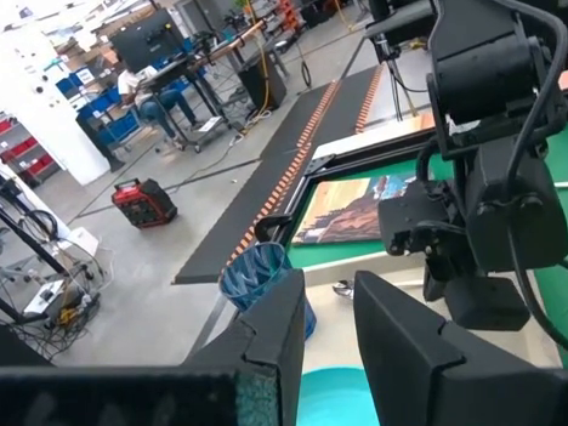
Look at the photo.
What depth would a depth sensor at the camera report for the point at (551, 240) in centimetres? Roughly is fine. Write numbers in words.

twenty-five centimetres

The point at (358, 199) and the point at (141, 379): distance in centimetres? Roughly is fine. Write numbers in words.

eighty-two centimetres

Does the point at (96, 125) sit beyond the 300 centimetres mark from the camera? Write 1 for yes and 0 for no.

1

Give me the range from the camera to the point at (141, 379). Measure in centimetres. Roughly is fine. Write numbers in words.

three centimetres

Between the point at (97, 398) and the point at (43, 73), which is at greater depth?

the point at (43, 73)

Please estimate how far the point at (551, 240) lies from the point at (255, 356). Measure in centimetres. Roughly is fine. Write numbers in words.

twenty-seven centimetres

